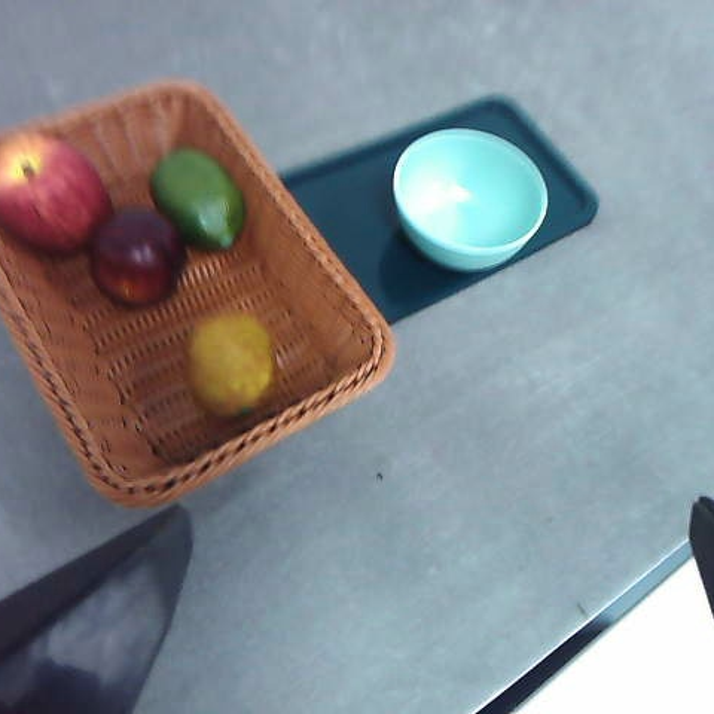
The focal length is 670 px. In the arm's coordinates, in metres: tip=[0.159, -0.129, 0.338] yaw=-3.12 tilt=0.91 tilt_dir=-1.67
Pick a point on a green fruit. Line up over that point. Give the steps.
Green fruit: at (198, 198)
Spot straight below the gripper: (369, 691)
Error right in the picture: about -0.136 m
Error up in the picture: about 0.298 m
Picture right, in the arm's axes = (cos(yaw), sin(yaw)) = (cos(-3.12), sin(-3.12)) = (-1.000, -0.022)
Picture up, in the arm's axes = (-sin(yaw), cos(yaw)) = (0.022, -1.000)
Move = error right * picture right + error up * picture up = -0.136 * (-1.000, -0.022) + 0.298 * (0.022, -1.000) = (0.143, -0.295) m
Goal = tip + move = (0.159, -0.129) + (0.143, -0.295) = (0.302, -0.424) m
Distance to move = sqrt(0.143^2 + (-0.295)^2) = 0.328 m
Lined up before moving (within 0.02 m)? 0.328 >= 0.02, so no
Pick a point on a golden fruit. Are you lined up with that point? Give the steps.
Golden fruit: at (232, 362)
Spot straight below the gripper: (369, 691)
Error right in the picture: about -0.096 m
Error up in the picture: about 0.177 m
Picture right, in the arm's axes = (cos(yaw), sin(yaw)) = (cos(-3.12), sin(-3.12)) = (-1.000, -0.022)
Picture up, in the arm's axes = (-sin(yaw), cos(yaw)) = (0.022, -1.000)
Move = error right * picture right + error up * picture up = -0.096 * (-1.000, -0.022) + 0.177 * (0.022, -1.000) = (0.100, -0.175) m
Goal = tip + move = (0.159, -0.129) + (0.100, -0.175) = (0.259, -0.304) m
Distance to move = sqrt(0.100^2 + (-0.175)^2) = 0.202 m
Lined up (within 0.02 m)? 0.202 >= 0.02, so no
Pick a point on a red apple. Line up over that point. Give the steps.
Red apple: at (43, 191)
Spot straight below the gripper: (369, 691)
Error right in the picture: about -0.224 m
Error up in the picture: about 0.278 m
Picture right, in the arm's axes = (cos(yaw), sin(yaw)) = (cos(-3.12), sin(-3.12)) = (-1.000, -0.022)
Picture up, in the arm's axes = (-sin(yaw), cos(yaw)) = (0.022, -1.000)
Move = error right * picture right + error up * picture up = -0.224 * (-1.000, -0.022) + 0.278 * (0.022, -1.000) = (0.230, -0.273) m
Goal = tip + move = (0.159, -0.129) + (0.230, -0.273) = (0.389, -0.402) m
Distance to move = sqrt(0.230^2 + (-0.273)^2) = 0.357 m
Lined up before moving (within 0.02 m)? 0.357 >= 0.02, so no
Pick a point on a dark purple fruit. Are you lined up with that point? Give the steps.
Dark purple fruit: at (137, 255)
Spot straight below the gripper: (369, 691)
Error right in the picture: about -0.164 m
Error up in the picture: about 0.245 m
Picture right, in the arm's axes = (cos(yaw), sin(yaw)) = (cos(-3.12), sin(-3.12)) = (-1.000, -0.022)
Picture up, in the arm's axes = (-sin(yaw), cos(yaw)) = (0.022, -1.000)
Move = error right * picture right + error up * picture up = -0.164 * (-1.000, -0.022) + 0.245 * (0.022, -1.000) = (0.169, -0.241) m
Goal = tip + move = (0.159, -0.129) + (0.169, -0.241) = (0.328, -0.370) m
Distance to move = sqrt(0.169^2 + (-0.241)^2) = 0.294 m
Lined up (within 0.02 m)? 0.294 >= 0.02, so no
